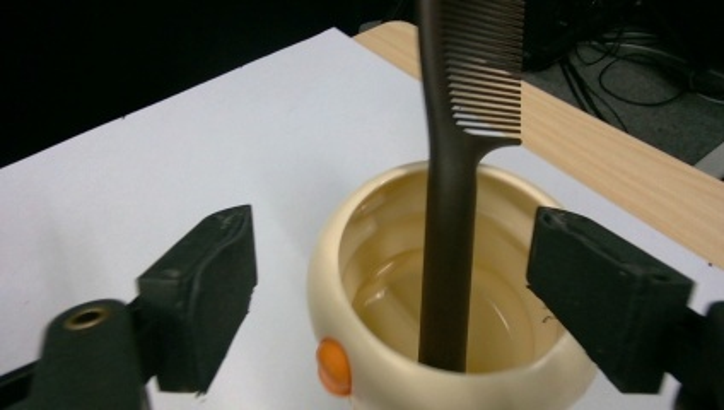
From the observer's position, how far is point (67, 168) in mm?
317

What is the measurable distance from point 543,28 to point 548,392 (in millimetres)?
1666

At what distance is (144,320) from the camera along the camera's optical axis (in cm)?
6.2

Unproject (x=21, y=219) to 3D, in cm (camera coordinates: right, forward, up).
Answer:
(-26.2, 28.4, -1.2)

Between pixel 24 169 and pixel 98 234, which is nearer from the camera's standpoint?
pixel 98 234

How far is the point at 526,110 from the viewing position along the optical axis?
0.34m

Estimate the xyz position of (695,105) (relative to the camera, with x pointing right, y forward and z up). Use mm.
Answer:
(1145, 1263, 341)

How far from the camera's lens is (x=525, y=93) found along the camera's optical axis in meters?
0.36

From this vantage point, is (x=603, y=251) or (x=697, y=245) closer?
(x=603, y=251)

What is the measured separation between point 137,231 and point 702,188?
0.42m

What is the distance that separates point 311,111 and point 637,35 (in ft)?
5.76

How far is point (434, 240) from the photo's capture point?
11.5 cm

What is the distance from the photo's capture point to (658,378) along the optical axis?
6.5 cm

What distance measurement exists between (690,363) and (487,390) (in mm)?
50

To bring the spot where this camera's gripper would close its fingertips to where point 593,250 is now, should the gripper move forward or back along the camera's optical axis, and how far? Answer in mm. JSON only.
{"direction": "back", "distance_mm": 40}

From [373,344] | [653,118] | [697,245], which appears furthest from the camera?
[653,118]

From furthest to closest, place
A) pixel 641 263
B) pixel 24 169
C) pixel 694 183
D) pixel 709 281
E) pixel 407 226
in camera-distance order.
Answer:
pixel 24 169 → pixel 694 183 → pixel 709 281 → pixel 407 226 → pixel 641 263

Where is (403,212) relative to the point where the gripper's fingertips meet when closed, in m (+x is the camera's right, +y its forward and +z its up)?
(0.010, 0.056, 0.003)

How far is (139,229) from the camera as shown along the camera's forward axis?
10.56 inches

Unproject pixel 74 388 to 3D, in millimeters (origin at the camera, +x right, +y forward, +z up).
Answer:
(-35, 45, -22)

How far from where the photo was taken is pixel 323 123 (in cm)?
32.7

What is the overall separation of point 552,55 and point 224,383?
165.4 centimetres

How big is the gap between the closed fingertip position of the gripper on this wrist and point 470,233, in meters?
0.03

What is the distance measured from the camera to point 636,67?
1.42 metres

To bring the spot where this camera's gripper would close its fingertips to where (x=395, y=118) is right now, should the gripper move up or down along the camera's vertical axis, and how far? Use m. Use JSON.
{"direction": "up", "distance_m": 0.081}

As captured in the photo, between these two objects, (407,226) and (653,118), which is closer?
(407,226)
